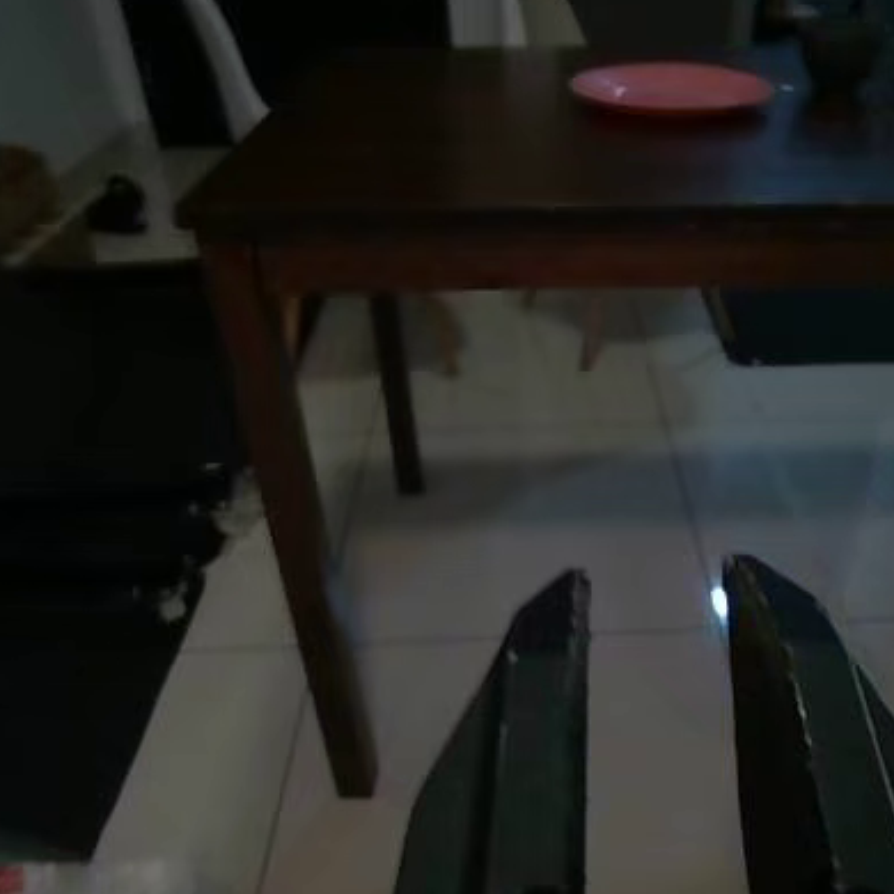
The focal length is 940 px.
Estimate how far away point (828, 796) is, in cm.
7.2
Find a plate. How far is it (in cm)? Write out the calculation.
Position in the image: (652, 85)
Edge pixels: (571, 89), (771, 89)
Size in pixels = 771 - 571 = 200 px
Physical size ≈ 20.3 cm
Distance = focal length × physical size / size in pixels = 940 × 20.3 / 200 = 95.4 cm
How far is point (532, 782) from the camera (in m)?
0.074
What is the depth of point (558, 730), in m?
0.078
